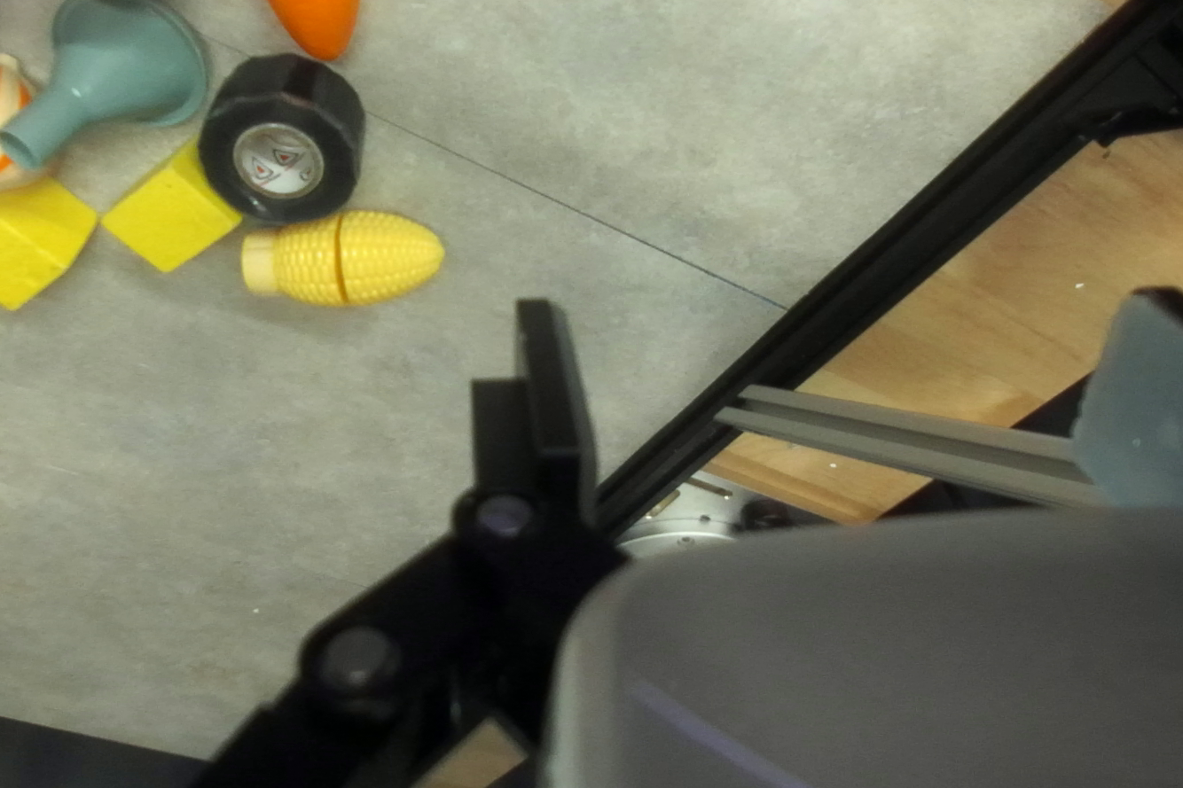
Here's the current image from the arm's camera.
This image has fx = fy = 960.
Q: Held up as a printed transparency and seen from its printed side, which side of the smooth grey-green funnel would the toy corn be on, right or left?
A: right
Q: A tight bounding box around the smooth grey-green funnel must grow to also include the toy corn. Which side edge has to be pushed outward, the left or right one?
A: right
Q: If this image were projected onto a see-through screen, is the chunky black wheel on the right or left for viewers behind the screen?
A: right
